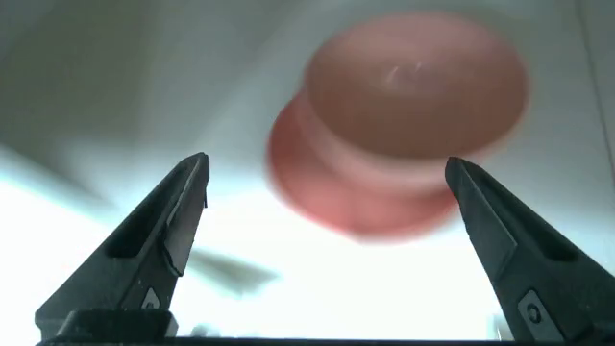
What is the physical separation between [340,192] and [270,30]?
0.781 feet

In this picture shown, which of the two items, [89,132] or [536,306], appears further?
[89,132]

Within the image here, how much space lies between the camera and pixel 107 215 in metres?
0.28

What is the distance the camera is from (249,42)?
1.230 ft

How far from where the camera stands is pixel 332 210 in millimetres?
246

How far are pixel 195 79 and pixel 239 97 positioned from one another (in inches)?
2.79

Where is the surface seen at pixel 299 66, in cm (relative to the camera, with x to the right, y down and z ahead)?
(-0.8, -11.3, 33.5)

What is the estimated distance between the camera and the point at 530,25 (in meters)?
0.29

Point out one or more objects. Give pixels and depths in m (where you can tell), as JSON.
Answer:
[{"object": "plate", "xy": [317, 183], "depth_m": 0.261}, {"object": "bowl", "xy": [417, 82]}]

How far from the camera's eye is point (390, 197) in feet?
0.80

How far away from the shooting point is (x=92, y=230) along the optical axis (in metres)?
0.28

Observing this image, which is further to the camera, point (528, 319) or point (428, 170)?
point (428, 170)

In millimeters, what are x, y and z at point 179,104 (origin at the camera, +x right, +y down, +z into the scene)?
(-141, -76, 345)

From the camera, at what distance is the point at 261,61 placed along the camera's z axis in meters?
0.35

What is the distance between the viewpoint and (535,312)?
0.08 meters

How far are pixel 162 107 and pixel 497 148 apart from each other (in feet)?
1.08

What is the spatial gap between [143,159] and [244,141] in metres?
0.11
